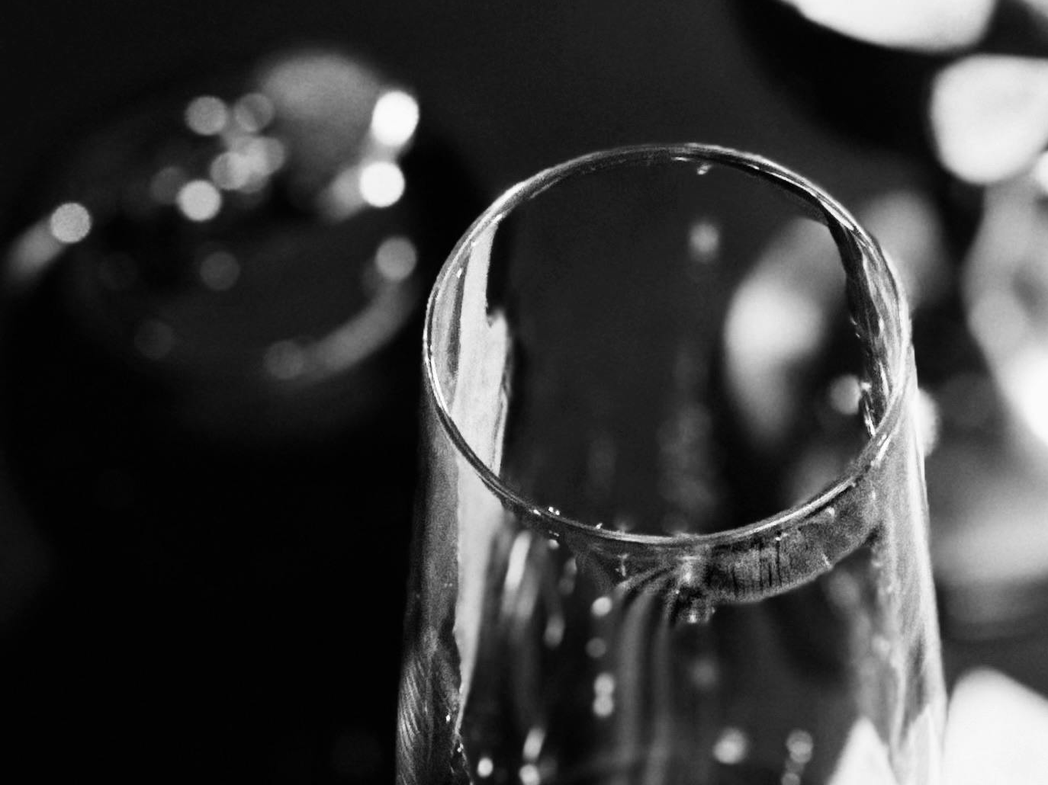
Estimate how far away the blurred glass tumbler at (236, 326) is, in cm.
52.7
